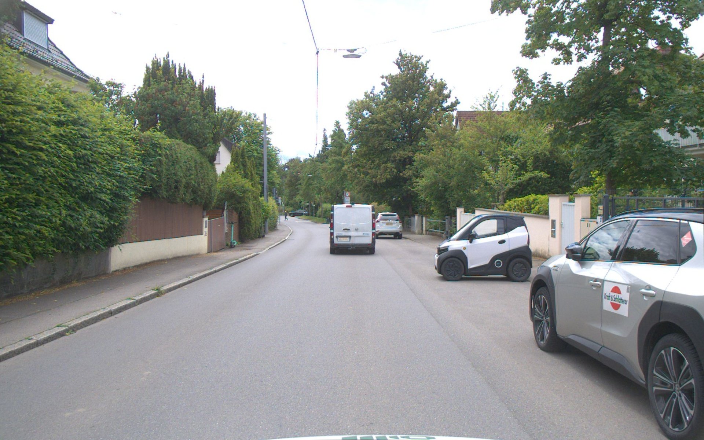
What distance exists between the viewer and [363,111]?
167 ft

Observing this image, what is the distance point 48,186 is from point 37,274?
6.30ft

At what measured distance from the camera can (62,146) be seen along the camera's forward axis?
10.1 meters

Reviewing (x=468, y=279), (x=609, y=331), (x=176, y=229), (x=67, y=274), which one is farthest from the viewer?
(x=176, y=229)

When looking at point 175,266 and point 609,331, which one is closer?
point 609,331

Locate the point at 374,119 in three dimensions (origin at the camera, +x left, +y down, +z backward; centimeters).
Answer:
(-140, -788, -5039)

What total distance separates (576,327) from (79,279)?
1017cm

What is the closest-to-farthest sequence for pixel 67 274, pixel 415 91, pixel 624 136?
pixel 67 274, pixel 624 136, pixel 415 91

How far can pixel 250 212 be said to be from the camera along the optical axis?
3284cm

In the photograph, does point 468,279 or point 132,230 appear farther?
point 132,230

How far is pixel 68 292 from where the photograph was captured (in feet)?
36.3

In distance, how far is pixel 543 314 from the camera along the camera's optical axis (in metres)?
7.27

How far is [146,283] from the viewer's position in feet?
43.2

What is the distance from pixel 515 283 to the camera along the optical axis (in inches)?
539

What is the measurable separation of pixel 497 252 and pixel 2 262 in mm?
10180

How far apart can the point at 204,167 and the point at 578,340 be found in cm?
1592

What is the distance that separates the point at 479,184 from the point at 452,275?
2061cm

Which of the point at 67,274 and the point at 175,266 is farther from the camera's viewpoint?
the point at 175,266

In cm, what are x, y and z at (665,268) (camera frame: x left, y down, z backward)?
(-238, 38, -458)

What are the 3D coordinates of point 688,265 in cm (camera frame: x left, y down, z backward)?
(-243, 34, -436)

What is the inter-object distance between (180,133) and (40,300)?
39.3 ft

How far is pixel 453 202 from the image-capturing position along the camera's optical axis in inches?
1461

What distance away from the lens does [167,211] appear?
18532mm
